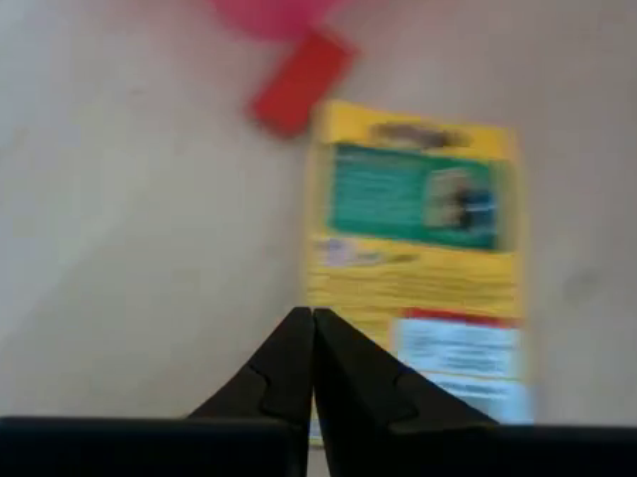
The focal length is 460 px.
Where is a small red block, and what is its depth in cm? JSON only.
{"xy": [320, 60], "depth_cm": 18.4}
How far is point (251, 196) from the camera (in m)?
0.17
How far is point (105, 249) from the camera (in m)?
0.16
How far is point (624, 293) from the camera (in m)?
0.17
